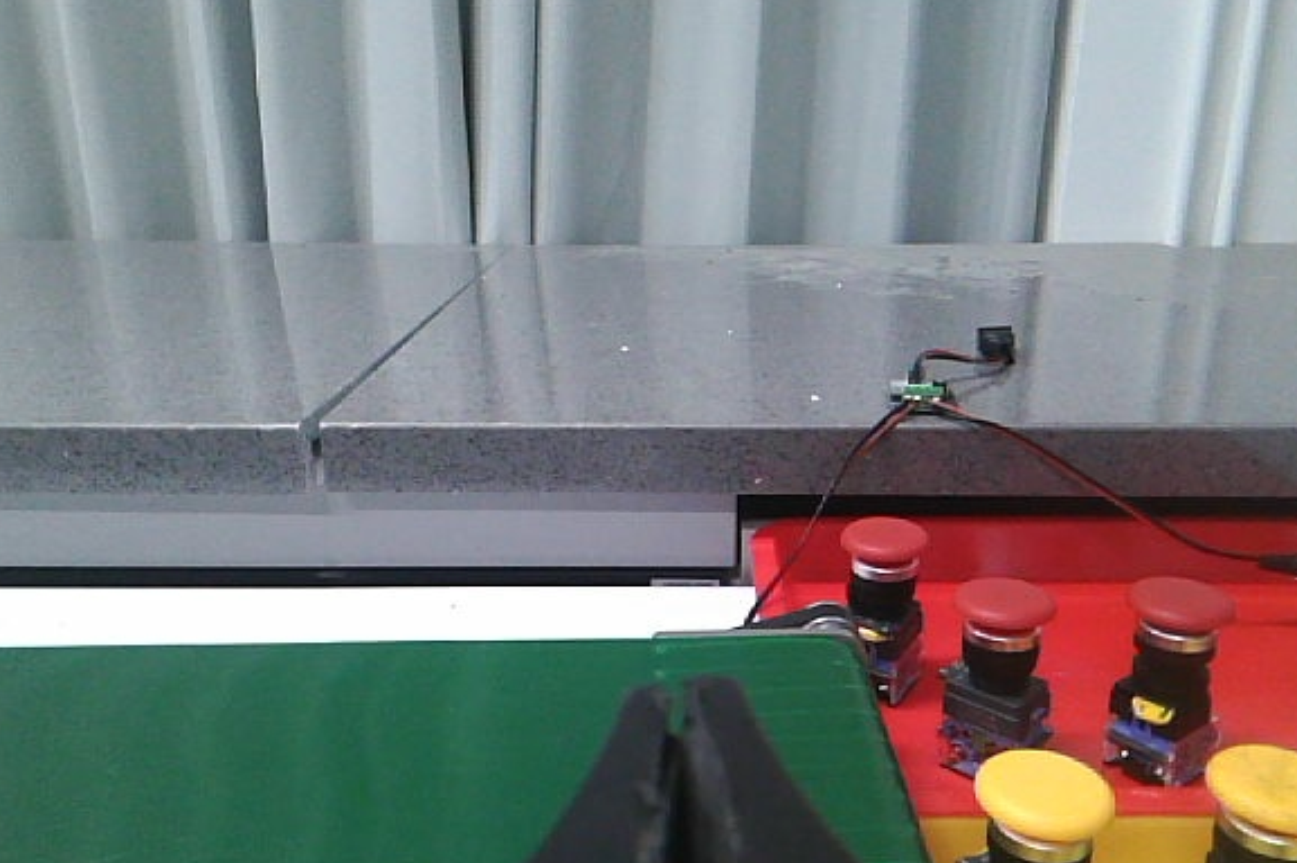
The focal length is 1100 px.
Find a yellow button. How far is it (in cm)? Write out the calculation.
Pixel: (1039, 794)
Edges: (976, 795), (1111, 795)
Size in pixels = 1111 − 976 = 135 px
True size ≈ 3.6 cm
Depth = focal length × true size / size in pixels = 1100 × 3.6 / 135 = 29.3 cm
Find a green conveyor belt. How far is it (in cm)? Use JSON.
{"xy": [167, 794], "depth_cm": 33.0}
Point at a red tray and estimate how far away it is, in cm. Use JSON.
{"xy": [1284, 666], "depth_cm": 52.2}
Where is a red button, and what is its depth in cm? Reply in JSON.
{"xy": [1185, 605], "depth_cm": 41.6}
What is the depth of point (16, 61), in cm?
120.2
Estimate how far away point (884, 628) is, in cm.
48.0
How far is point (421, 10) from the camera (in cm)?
111.0
